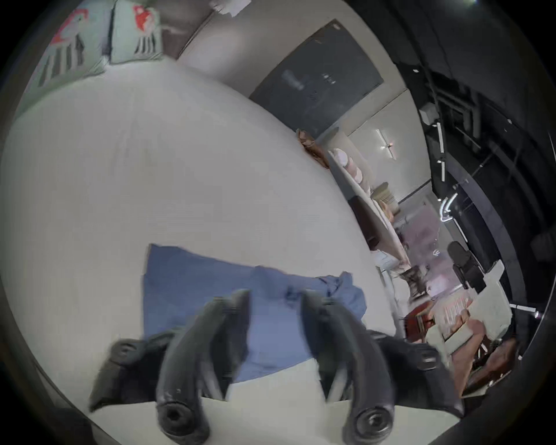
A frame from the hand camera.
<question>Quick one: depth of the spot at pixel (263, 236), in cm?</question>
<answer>29.2 centimetres</answer>
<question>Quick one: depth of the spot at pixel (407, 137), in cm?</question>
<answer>281.1 centimetres</answer>
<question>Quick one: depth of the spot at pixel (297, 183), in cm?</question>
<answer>56.2 centimetres</answer>
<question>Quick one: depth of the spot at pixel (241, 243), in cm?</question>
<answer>24.9 centimetres</answer>
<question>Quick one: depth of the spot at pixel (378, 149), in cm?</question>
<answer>309.0 centimetres</answer>
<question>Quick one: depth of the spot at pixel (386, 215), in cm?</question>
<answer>449.7 centimetres</answer>
